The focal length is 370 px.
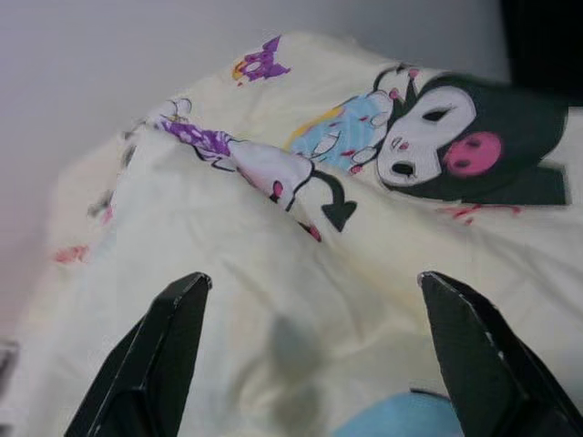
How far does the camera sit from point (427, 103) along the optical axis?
0.337 m

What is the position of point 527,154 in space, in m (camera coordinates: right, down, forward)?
(0.165, -0.044, 0.261)

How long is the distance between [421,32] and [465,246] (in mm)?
836

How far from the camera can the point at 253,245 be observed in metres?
0.179

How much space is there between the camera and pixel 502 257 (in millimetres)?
156

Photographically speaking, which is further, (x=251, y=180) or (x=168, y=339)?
(x=251, y=180)

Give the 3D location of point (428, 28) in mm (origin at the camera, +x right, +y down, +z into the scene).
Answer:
(306, -431, 846)

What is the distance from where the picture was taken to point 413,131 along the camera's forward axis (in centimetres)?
33.0

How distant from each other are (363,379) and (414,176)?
0.672 ft

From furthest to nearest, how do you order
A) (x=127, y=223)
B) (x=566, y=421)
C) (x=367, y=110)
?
(x=367, y=110), (x=127, y=223), (x=566, y=421)

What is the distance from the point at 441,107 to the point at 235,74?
1.438 feet

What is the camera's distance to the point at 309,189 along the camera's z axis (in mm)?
218

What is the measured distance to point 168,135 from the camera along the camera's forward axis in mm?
263

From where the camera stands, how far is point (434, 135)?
0.315m

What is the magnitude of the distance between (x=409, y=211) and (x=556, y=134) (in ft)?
0.501

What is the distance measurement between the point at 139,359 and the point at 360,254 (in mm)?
123

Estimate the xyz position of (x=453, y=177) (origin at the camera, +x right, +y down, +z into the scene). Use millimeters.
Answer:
(121, -29, 283)

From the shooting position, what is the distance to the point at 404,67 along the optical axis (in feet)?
1.252

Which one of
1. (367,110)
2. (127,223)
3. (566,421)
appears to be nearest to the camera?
(566,421)

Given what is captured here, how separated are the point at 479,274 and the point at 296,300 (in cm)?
7.7

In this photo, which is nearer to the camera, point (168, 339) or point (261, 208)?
point (168, 339)

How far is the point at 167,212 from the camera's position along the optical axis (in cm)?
20.3

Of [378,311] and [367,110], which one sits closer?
[378,311]
